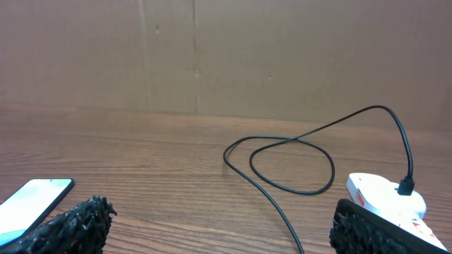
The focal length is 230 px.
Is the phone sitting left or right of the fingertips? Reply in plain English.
For alignment with the phone, the direction of travel is left.

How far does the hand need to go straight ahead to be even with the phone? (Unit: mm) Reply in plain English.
The phone lies ahead of the gripper tips, along the gripper axis, by 176 mm.

